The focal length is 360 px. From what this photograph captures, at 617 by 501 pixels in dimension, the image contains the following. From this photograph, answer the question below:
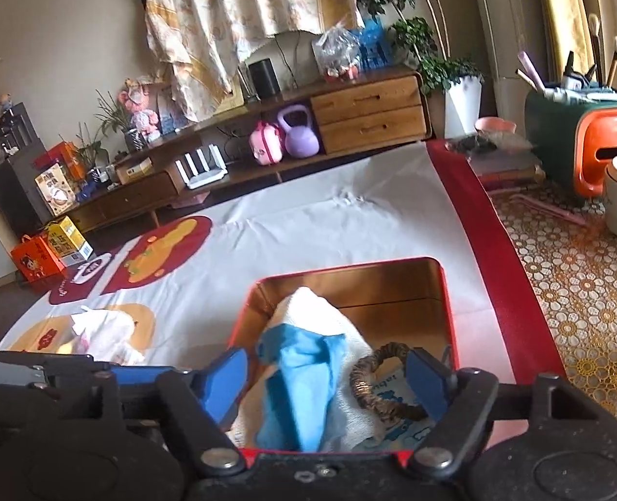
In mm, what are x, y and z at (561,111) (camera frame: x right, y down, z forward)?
(311, -180, 345)

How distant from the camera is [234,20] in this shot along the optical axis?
1538mm

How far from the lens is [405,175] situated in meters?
0.510

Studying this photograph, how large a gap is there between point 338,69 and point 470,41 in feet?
2.259

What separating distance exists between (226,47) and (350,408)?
74.14 inches

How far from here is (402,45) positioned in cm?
154.2

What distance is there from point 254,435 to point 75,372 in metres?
0.144

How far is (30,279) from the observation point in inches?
86.52

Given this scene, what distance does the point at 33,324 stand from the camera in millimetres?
605

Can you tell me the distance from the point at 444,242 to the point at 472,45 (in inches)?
62.76

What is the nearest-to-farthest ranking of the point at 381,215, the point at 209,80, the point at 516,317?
the point at 516,317, the point at 381,215, the point at 209,80

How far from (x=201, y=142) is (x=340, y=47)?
3.008 feet

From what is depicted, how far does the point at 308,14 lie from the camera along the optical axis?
1514 millimetres

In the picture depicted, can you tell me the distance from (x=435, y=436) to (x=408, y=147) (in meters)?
0.557

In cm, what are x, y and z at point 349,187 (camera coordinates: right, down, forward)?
(6.9, -10.8, 61.2)

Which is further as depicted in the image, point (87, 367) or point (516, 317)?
point (516, 317)

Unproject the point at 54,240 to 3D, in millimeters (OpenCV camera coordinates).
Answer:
(-1727, -91, 2017)

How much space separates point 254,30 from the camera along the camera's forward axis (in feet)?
5.187

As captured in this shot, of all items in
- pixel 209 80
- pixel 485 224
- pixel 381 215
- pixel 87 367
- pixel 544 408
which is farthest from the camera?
pixel 209 80

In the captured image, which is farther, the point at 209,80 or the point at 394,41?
the point at 209,80

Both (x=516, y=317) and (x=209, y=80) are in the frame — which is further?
(x=209, y=80)

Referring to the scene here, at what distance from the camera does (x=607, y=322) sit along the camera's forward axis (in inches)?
9.80

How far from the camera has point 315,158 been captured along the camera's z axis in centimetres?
173.8
